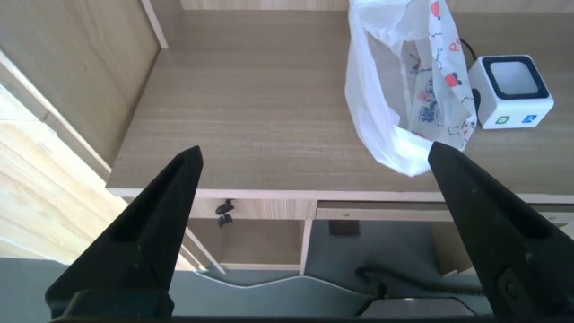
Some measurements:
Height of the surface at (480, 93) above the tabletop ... 0.04 metres
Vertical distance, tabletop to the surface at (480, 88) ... 0.04 metres
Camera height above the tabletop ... 0.37 metres
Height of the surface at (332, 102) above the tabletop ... 0.00 metres
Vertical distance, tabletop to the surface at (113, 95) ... 0.04 metres
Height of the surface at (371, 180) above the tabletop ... 0.00 metres
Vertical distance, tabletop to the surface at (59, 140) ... 0.07 metres
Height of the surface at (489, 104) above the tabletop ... 0.04 metres
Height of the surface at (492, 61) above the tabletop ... 0.07 metres
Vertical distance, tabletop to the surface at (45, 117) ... 0.10 metres
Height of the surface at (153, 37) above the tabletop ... 0.03 metres
